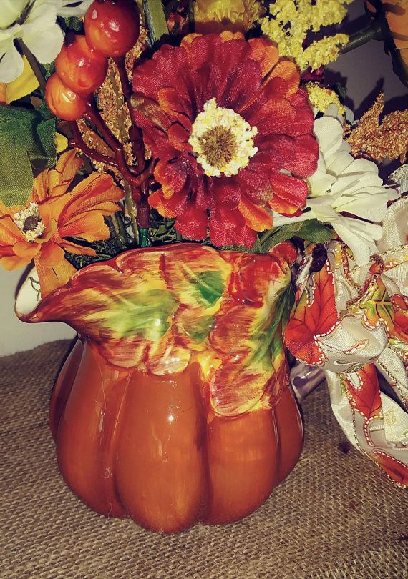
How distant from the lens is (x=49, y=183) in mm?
362

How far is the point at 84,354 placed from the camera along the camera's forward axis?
0.43 m

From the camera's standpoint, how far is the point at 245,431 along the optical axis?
0.41 meters

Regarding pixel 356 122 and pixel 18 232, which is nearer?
pixel 18 232

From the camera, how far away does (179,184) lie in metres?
0.30

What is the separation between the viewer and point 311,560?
45 centimetres

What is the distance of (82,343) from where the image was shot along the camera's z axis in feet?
1.45

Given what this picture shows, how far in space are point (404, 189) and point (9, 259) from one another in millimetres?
337

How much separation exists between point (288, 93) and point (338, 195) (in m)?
0.08

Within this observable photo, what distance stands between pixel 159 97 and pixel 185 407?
8.6 inches

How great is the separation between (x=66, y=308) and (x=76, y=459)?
143 millimetres

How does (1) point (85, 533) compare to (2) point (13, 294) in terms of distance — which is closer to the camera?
(1) point (85, 533)

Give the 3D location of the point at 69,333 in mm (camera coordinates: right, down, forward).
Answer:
(-205, 67, 807)

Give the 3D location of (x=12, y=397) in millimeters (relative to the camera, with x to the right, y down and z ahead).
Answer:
(-234, 132, 646)

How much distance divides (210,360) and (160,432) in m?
0.07

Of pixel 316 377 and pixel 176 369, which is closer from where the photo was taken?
pixel 176 369

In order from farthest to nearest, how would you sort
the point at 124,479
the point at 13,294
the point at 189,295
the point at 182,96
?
1. the point at 13,294
2. the point at 124,479
3. the point at 189,295
4. the point at 182,96

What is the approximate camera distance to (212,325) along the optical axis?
37cm

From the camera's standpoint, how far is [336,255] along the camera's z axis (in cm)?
46

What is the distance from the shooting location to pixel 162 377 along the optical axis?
39 cm

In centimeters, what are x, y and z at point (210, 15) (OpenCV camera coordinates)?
(0, -18, 34)

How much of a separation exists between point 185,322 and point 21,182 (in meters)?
0.14

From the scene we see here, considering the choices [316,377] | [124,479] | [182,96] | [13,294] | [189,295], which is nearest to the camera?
[182,96]
